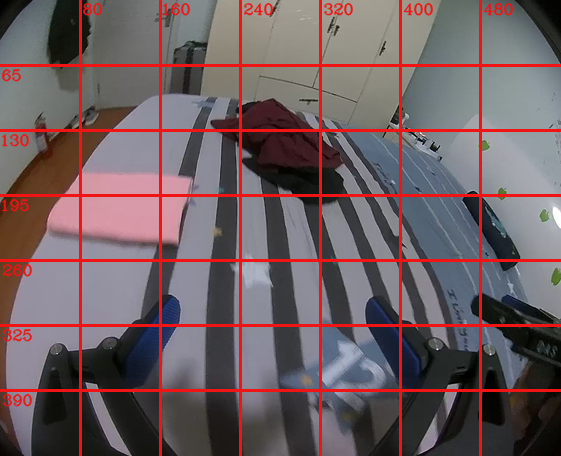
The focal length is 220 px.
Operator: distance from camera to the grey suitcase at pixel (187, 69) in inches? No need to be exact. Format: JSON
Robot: {"answer_in": 47}
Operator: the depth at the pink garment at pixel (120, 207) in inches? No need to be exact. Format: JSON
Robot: {"answer_in": 13}
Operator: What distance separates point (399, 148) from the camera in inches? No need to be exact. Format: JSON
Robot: {"answer_in": 43}
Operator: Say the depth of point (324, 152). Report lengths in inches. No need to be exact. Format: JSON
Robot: {"answer_in": 26}
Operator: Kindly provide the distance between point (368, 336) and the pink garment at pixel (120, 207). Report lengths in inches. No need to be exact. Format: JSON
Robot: {"answer_in": 20}
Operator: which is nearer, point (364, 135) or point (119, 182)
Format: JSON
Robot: {"answer": "point (119, 182)"}
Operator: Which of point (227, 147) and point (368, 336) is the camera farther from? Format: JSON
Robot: {"answer": "point (227, 147)"}
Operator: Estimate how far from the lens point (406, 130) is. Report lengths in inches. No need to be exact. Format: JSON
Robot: {"answer_in": 61}
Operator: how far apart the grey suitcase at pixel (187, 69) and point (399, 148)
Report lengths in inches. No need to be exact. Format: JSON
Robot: {"answer_in": 60}
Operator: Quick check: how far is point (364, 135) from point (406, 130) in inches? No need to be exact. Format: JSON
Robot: {"answer_in": 37}
